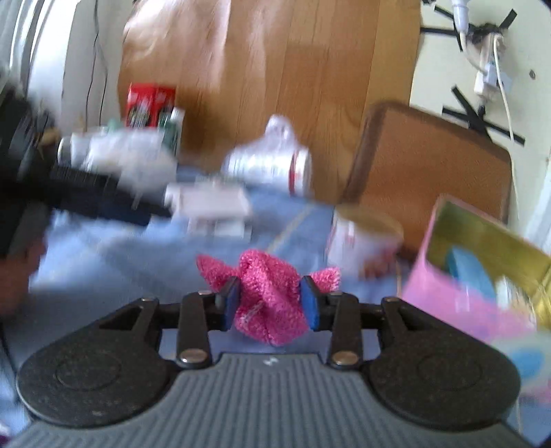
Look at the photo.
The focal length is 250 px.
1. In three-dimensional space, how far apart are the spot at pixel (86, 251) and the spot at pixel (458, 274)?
That's roughly 410 mm.
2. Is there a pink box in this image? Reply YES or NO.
YES
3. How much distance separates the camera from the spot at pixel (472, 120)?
Depth: 375 mm.
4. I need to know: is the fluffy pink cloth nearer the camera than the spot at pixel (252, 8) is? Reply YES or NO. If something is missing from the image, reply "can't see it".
YES
